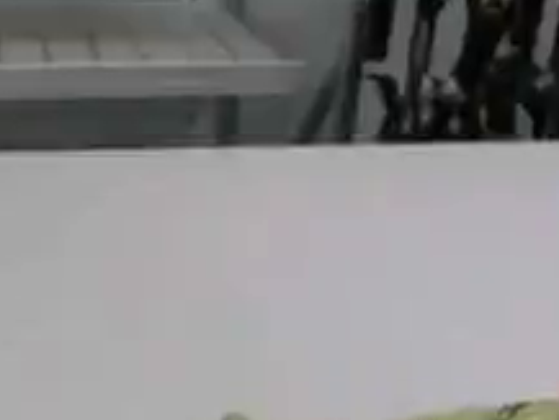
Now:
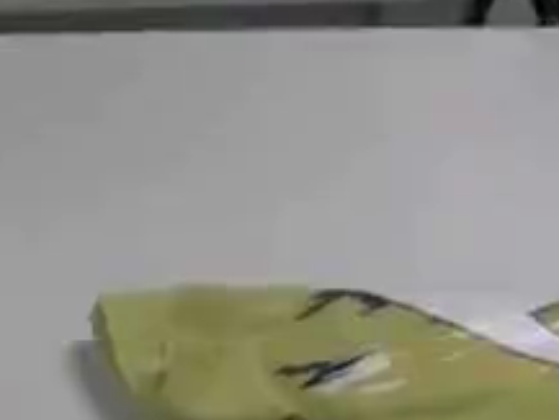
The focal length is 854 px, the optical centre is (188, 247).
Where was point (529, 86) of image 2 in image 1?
[475, 225]
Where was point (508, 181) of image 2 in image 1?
[500, 346]
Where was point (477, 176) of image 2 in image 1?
[468, 341]
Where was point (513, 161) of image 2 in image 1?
[495, 320]
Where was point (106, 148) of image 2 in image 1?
[69, 319]
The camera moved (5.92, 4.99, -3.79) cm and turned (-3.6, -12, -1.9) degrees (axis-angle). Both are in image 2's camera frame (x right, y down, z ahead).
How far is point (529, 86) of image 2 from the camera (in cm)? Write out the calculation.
Match in image 1: (475, 225)
Lens distortion: small
With the camera's turn undone = (475, 225) rotated by (3.6, 12, 1.9) degrees = (696, 180)
Parallax in x = 696 - 529 = 167 px
Pixels from centre = 696 - 188 = 508 px
Depth = (focal length * move right - pixels from centre * move ahead) / parallax = (854 * 5.92 - 508 * (-3.79)) / 167 = (5055.68 - (-1925.32)) / 167 = 6981 / 167 = 41.8 cm
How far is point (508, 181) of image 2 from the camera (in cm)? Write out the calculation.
Match in image 1: (500, 346)
Lens distortion: small
With the camera's turn undone = (500, 346) rotated by (3.6, 12, 1.9) degrees = (717, 314)
Parallax in x = 717 - 508 = 209 px
Pixels from centre = 717 - 188 = 529 px
Depth = (focal length * move right - pixels from centre * move ahead) / parallax = (854 * 5.92 - 529 * (-3.79)) / 209 = (5055.68 - (-2004.91)) / 209 = 7060.59 / 209 = 33.8 cm
